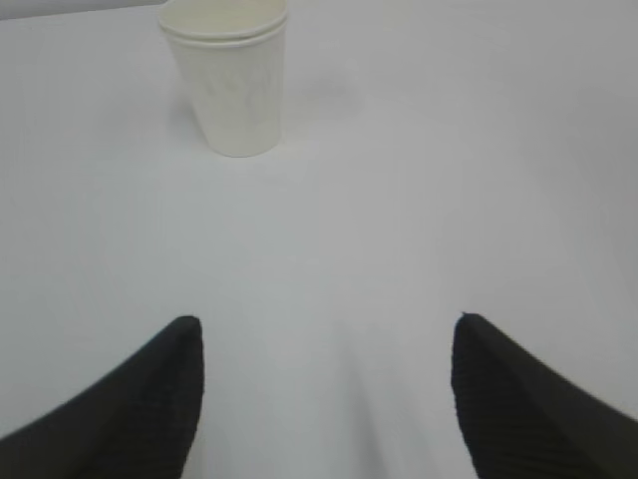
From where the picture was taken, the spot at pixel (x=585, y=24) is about 45.8 cm away.
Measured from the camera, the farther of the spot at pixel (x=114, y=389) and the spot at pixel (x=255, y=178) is the spot at pixel (x=255, y=178).
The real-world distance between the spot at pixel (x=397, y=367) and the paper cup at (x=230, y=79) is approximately 18.3 cm.
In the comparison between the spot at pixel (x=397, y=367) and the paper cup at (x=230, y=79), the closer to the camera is the spot at pixel (x=397, y=367).
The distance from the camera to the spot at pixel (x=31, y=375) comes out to 21.8 cm.
